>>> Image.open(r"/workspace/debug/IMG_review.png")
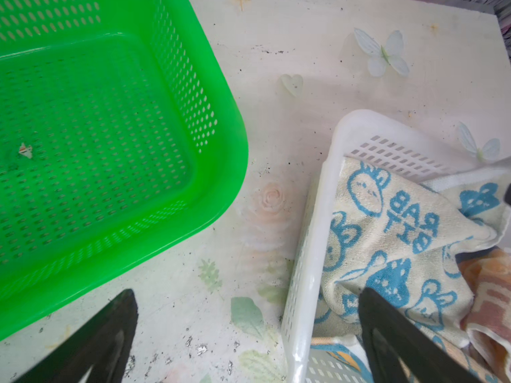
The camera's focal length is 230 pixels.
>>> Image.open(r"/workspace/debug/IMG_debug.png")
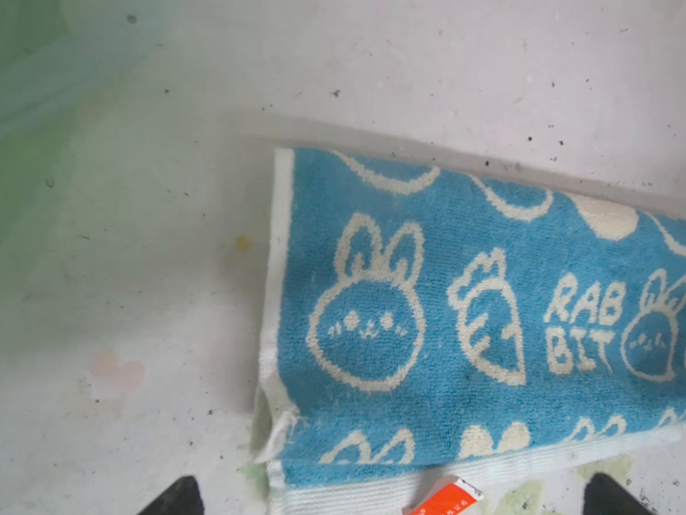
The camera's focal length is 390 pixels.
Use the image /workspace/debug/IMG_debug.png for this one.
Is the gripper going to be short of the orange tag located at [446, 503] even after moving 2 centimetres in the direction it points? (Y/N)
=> Y
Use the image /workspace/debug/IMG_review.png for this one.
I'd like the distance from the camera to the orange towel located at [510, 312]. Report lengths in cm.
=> The camera is 24.1 centimetres from the orange towel located at [510, 312].
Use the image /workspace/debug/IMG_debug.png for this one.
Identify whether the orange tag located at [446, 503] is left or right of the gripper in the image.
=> Pretty sure it's right.
